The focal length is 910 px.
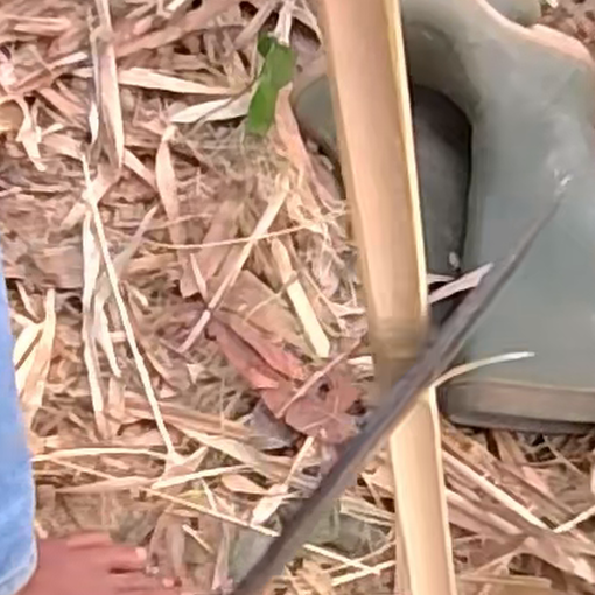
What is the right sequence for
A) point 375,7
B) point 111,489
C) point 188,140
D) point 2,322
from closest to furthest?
point 375,7
point 2,322
point 111,489
point 188,140

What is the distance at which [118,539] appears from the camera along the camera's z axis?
59.3 centimetres

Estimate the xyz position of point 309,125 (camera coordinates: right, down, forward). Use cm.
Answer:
(1.0, -14.7, 77.4)

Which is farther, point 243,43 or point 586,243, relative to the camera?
point 243,43

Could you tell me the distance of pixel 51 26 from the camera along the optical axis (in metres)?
0.835

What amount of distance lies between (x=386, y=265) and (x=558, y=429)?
0.417 meters

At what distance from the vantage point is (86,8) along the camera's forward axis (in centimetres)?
86.2

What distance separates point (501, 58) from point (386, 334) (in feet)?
1.424

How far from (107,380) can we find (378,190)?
0.418 metres

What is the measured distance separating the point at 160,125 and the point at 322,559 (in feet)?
1.341

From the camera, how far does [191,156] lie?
0.784 metres

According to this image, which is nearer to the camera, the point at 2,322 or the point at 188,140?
the point at 2,322

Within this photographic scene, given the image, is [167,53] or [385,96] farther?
[167,53]

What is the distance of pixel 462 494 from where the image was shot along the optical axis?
0.608m

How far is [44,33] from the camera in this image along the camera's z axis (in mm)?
829

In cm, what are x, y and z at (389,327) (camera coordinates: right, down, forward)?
(3.1, 1.0, 31.0)

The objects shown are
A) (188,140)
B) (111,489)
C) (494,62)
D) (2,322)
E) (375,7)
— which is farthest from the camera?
(188,140)

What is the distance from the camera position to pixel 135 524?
599 millimetres

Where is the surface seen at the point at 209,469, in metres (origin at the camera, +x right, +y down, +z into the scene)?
(-0.058, 0.114, 0.609)

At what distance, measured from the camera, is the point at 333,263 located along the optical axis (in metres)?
0.699

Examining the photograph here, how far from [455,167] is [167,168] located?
23.9 cm

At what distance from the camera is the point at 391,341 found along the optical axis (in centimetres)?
31.5

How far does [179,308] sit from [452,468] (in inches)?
9.15
